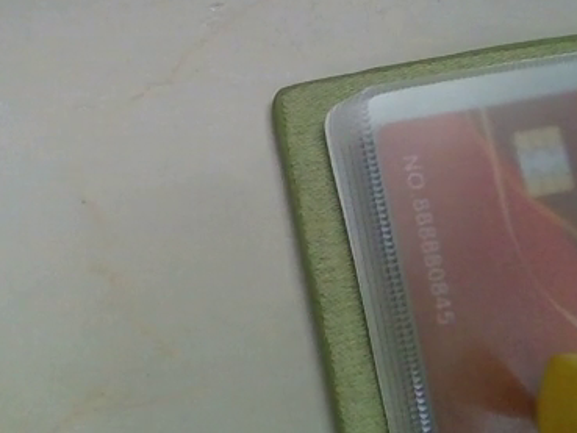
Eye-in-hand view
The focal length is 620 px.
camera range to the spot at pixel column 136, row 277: 0.104 metres
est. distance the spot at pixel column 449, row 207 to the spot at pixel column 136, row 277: 0.053 metres
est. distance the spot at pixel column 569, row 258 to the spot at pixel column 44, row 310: 0.087 metres
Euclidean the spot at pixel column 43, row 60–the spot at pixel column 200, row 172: 0.034 metres
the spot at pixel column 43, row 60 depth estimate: 0.102 metres
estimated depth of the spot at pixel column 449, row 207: 0.103 metres
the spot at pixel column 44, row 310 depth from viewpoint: 0.100 metres
